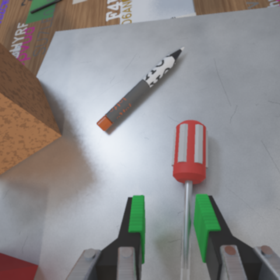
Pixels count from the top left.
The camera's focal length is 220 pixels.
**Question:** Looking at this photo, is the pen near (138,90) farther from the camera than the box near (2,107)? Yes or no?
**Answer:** yes

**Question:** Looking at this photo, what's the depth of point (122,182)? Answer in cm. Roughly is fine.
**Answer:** 17 centimeters

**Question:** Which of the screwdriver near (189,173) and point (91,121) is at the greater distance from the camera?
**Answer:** point (91,121)

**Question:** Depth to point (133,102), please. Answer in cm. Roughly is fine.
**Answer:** 19 centimeters

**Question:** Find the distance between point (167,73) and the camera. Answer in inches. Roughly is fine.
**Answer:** 8 inches

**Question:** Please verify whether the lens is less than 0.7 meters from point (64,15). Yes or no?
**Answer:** yes

